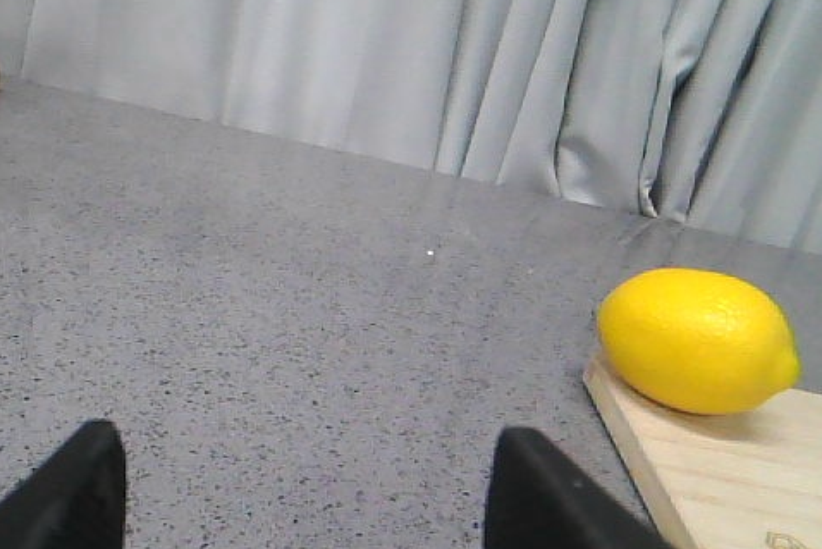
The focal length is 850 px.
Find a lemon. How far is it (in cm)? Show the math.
Pixel: (697, 339)
Endpoints: (699, 271), (699, 412)
Size in pixels = 412 - 271 = 141 px
Physical size ≈ 6.5 cm
Depth = focal length × physical size / size in pixels = 850 × 6.5 / 141 = 39.2 cm
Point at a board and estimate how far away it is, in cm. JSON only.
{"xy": [754, 491], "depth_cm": 36.2}
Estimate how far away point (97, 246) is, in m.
0.491
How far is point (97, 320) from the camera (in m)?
0.416
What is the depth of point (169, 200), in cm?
57.7
